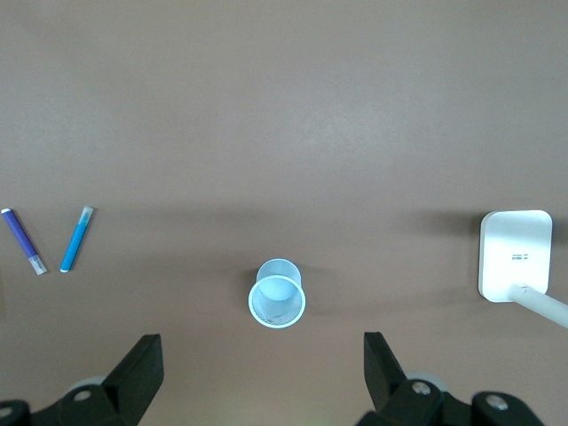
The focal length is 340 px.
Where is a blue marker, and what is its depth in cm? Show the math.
Position in the image: (83, 221)
Edge pixels: (63, 271), (89, 206)
Size in pixels = √((89 - 63)² + (271 - 206)²) = 70 px
True size ≈ 13.2 cm
Distance = focal length · true size / size in pixels = 340 · 13.2 / 70 = 64.1 cm
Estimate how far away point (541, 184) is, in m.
0.606
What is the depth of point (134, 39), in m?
0.579
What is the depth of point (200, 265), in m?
0.638
